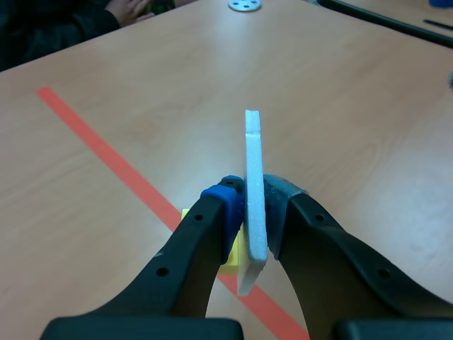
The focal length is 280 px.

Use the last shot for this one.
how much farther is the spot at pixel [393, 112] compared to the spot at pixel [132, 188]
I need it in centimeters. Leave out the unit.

7.0

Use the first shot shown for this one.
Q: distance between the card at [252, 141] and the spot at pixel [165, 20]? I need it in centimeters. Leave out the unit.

50.4

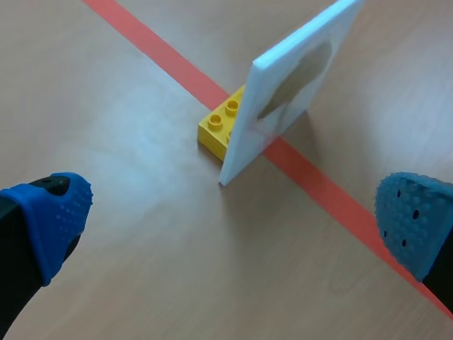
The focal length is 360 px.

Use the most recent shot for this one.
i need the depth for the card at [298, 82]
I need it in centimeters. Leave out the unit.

18.9

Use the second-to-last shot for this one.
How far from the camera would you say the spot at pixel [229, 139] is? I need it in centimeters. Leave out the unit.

33.7

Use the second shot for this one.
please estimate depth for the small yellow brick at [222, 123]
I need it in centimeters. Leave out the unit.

22.2

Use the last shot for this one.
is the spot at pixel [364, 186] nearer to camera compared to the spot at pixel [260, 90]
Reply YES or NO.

NO.

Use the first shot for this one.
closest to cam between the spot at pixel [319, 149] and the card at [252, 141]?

card at [252, 141]

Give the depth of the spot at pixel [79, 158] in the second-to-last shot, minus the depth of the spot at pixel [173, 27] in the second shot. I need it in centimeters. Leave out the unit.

5.5

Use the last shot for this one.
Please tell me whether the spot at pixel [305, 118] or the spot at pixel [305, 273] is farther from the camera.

spot at pixel [305, 118]

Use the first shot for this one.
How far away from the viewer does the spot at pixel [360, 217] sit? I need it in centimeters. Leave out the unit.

27.4

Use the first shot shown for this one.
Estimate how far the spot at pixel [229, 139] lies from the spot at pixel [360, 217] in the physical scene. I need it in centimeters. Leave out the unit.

16.7

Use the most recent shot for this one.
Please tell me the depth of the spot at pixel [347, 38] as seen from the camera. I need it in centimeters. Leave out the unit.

28.4

